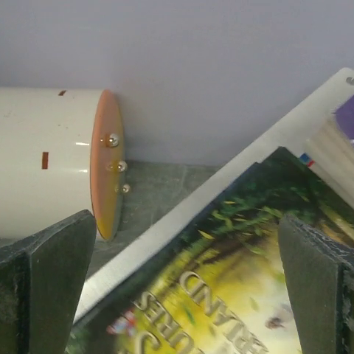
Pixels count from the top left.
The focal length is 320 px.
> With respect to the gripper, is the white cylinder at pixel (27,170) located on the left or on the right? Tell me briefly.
left
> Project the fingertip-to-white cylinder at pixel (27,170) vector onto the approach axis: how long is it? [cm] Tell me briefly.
I'd say 17.7 centimetres.
